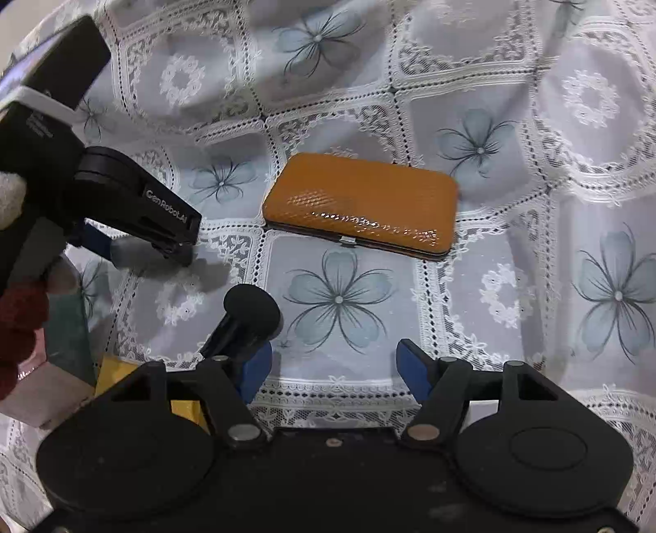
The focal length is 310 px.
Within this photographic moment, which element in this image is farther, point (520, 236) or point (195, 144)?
point (195, 144)

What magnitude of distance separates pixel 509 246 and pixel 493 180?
5.3cm

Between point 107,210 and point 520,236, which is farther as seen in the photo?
point 520,236

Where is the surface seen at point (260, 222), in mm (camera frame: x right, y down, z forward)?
(-59, -40, 242)

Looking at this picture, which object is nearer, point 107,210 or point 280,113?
point 107,210

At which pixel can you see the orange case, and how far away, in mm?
(360, 209), 218 mm

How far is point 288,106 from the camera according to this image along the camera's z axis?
0.211 metres

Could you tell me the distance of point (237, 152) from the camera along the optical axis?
0.240m

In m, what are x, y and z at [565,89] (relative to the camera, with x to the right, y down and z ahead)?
(0.165, -0.130, 0.141)

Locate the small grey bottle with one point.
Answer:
(131, 252)

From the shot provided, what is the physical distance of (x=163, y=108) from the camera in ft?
0.639

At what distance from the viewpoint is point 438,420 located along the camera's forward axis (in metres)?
0.065

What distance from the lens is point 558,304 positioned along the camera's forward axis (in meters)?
0.156

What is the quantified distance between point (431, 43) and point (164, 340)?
0.904 ft

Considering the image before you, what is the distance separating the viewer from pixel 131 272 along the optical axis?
0.220m

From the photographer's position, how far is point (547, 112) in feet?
0.513

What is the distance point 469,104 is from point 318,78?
0.364ft

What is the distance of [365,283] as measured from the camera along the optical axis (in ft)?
0.674

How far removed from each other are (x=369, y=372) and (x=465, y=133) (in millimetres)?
181
